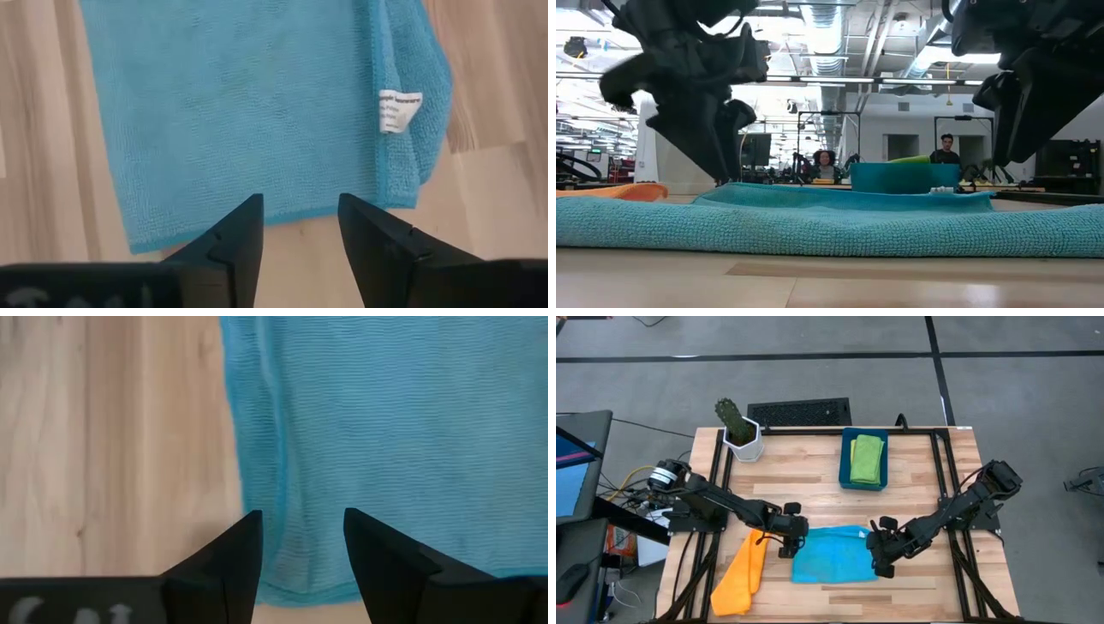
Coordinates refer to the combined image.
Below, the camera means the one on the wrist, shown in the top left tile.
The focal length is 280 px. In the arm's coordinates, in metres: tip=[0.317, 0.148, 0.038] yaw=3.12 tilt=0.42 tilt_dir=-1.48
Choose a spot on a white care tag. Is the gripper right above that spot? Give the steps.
White care tag: pixel (398, 108)
Going straight down, the gripper lands at: (297, 192)
Gap right in the picture ≈ 0.054 m
Gap up in the picture ≈ 0.045 m
Picture right, in the arm's axes = (cos(yaw), sin(yaw)) = (cos(3.12), sin(3.12)) = (-1.000, 0.022)
Picture up, in the arm's axes = (-sin(yaw), cos(yaw)) = (-0.022, -1.000)
Move = gap right * picture right + gap up * picture up = 0.054 * (-1.000, 0.022) + 0.045 * (-0.022, -1.000) = (-0.055, -0.044) m
New position = tip + move = (0.317, 0.148) + (-0.055, -0.044) = (0.262, 0.104) m
Distance to move = sqrt((-0.055)^2 + (-0.044)^2) = 0.070 m
Lined up (within 0.02 m)? 0.070 >= 0.02, so no
